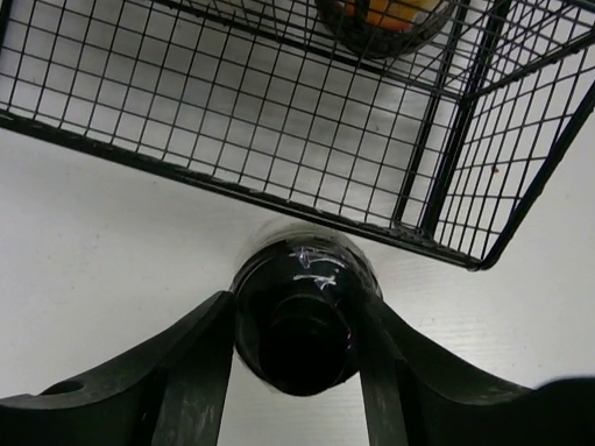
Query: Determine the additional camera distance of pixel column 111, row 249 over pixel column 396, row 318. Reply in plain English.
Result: Looks like 15.3 cm.
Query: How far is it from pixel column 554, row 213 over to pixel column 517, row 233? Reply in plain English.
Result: Approximately 2.5 cm.
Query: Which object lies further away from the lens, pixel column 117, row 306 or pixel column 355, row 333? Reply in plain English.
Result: The farther one is pixel column 117, row 306.
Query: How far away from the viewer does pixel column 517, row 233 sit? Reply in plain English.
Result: Pixel column 517, row 233 sits about 26.8 cm away.
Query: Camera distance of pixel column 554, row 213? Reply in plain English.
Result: Roughly 26.8 cm from the viewpoint.
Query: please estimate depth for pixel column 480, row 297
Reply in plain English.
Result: 27.1 cm.
